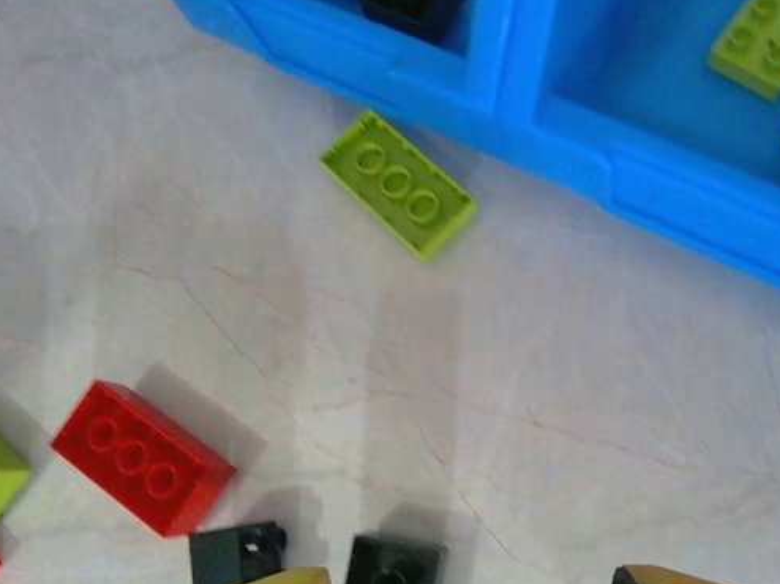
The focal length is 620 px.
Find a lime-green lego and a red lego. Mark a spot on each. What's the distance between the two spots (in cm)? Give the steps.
Lime-green lego: at (373, 160), depth ≈ 25.8 cm
Red lego: at (157, 467), depth ≈ 23.6 cm
Offset across the image ≈ 14.8 cm
Depth offset = 25.8 - 23.6 = 2.2 cm
Total distance = √(offset across the image² + depth offset²) = √(14.8² + 2.2²) = 15.0 cm
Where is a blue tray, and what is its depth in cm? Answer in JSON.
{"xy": [585, 84], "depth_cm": 23.7}
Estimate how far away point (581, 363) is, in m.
0.240
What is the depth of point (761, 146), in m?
0.241
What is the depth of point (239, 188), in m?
0.276
